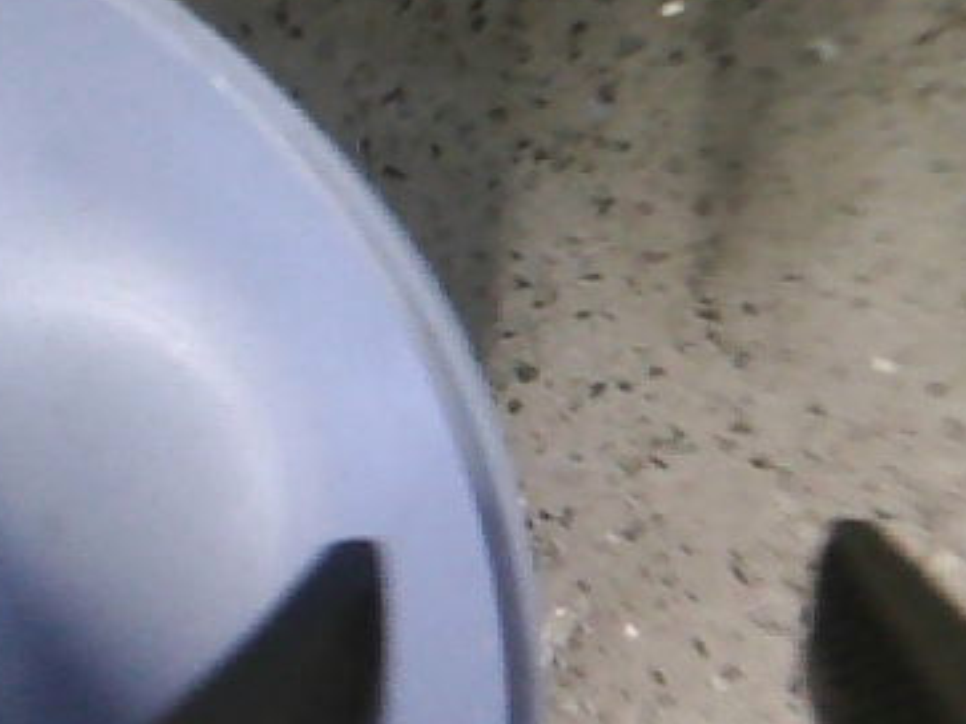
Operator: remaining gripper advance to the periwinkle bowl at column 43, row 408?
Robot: 57 mm.
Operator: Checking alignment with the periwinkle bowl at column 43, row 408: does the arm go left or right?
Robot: Left.
